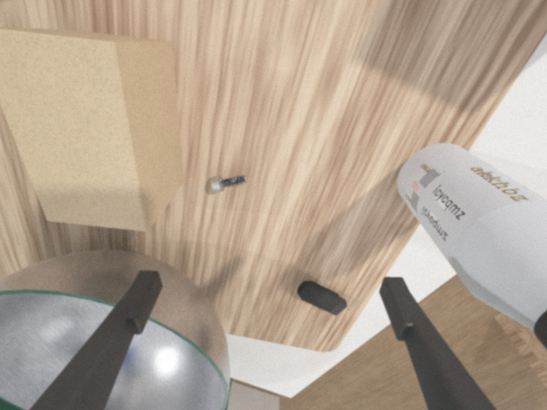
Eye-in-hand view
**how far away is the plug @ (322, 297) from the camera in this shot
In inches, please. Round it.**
Approx. 9 inches

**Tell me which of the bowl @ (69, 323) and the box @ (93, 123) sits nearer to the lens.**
The box

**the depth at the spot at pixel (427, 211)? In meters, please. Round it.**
Approx. 0.15 meters

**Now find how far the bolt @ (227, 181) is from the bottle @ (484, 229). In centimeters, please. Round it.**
Approx. 14 centimeters

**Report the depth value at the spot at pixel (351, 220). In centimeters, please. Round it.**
Approx. 21 centimeters

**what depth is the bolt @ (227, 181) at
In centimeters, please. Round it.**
Approx. 19 centimeters

